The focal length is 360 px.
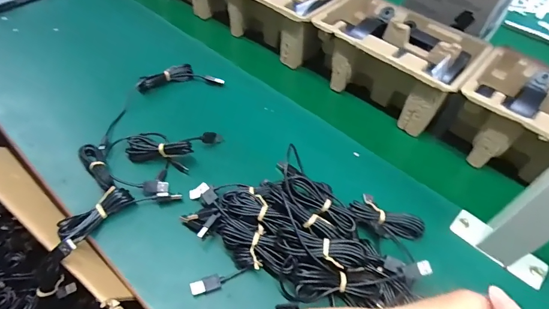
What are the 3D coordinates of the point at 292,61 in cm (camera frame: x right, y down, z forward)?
(3.0, -16.4, 63.7)

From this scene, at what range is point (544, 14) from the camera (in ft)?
2.690

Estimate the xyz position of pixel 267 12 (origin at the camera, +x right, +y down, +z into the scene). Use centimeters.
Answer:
(-1.4, -24.6, 62.1)

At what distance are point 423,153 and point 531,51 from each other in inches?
17.59

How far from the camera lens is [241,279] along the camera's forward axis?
0.396m

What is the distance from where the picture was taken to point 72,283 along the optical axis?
1.505 feet

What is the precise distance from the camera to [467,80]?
48.5 centimetres

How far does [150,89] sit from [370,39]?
339 mm

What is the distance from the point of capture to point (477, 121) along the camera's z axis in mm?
503

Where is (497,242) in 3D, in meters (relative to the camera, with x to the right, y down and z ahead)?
(0.245, 0.097, 0.424)

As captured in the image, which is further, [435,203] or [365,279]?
[435,203]

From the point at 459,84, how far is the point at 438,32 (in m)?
0.130

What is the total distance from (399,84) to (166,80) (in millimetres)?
363

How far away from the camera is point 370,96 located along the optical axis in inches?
23.86

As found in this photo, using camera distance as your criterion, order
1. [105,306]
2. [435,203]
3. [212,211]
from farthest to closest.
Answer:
[435,203], [212,211], [105,306]

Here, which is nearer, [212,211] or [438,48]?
[212,211]

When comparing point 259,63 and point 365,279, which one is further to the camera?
point 259,63

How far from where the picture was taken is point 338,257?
14.84 inches

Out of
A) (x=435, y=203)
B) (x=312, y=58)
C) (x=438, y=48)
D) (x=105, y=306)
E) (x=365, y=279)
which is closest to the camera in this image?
(x=105, y=306)

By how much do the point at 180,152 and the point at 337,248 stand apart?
23.1 centimetres

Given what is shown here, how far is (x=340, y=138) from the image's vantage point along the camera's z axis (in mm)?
536

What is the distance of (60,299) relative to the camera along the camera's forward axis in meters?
0.435

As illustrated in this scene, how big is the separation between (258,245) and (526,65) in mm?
443
